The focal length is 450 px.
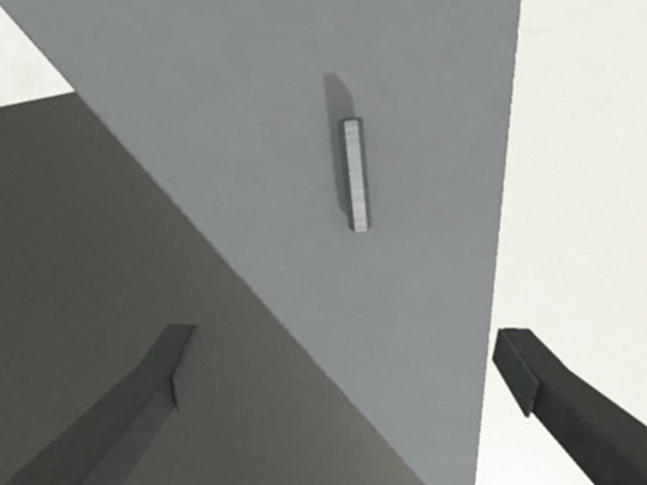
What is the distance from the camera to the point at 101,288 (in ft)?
1.249

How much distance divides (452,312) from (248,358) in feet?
1.217

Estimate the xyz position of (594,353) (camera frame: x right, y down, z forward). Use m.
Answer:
(0.129, 0.053, 0.217)

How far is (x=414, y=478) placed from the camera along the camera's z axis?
2.602ft

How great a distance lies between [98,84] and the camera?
16.3 centimetres

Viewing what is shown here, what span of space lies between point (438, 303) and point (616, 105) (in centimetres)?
10.2

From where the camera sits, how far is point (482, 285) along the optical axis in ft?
0.661

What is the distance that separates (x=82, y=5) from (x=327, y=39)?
0.279ft

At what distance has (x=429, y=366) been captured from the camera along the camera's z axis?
0.219 m

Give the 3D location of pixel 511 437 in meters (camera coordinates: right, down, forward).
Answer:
(0.099, 0.103, 0.239)

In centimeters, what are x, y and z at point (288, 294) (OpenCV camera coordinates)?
(-1.6, 2.3, 20.1)

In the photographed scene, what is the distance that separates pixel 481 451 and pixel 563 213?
0.137 m

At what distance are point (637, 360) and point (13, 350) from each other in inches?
13.97

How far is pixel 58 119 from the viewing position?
1.530 ft

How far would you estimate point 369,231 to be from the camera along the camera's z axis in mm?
190

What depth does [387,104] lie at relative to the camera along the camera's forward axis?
0.169m

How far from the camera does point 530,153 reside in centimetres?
17.8
